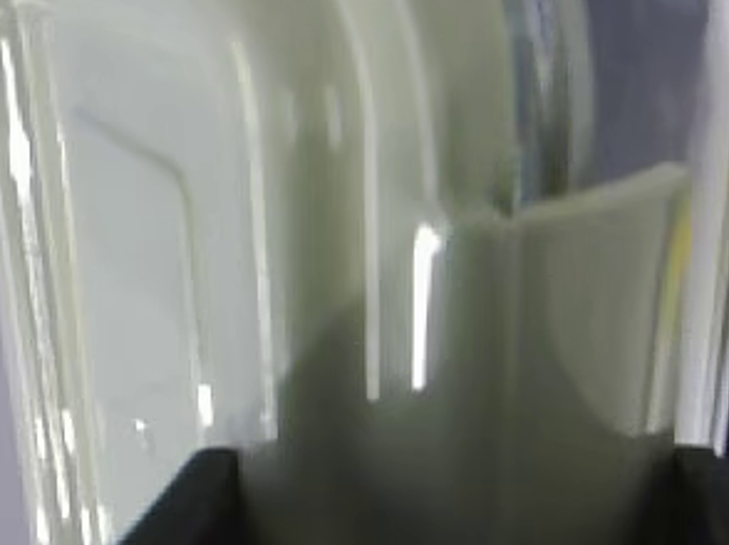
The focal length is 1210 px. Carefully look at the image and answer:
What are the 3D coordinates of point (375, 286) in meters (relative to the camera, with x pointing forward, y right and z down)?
(0.095, 0.001, 0.001)

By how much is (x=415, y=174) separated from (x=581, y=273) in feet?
0.050

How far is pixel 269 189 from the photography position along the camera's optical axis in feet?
0.317

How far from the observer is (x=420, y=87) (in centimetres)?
9.0

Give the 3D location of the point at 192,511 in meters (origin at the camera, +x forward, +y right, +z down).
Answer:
(0.102, -0.014, 0.020)

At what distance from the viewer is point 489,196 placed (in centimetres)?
9.0

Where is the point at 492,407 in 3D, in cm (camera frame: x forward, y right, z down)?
(9.5, 1.0, 1.1)

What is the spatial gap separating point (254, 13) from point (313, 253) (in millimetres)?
19

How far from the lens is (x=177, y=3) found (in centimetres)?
10.4

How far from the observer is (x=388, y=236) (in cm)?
9.3

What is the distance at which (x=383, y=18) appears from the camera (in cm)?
9.1

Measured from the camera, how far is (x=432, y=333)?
0.306ft

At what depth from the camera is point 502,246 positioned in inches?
3.54

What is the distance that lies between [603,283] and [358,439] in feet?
0.078

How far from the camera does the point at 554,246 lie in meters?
0.092

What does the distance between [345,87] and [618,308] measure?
28 mm

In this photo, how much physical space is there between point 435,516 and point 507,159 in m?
0.030
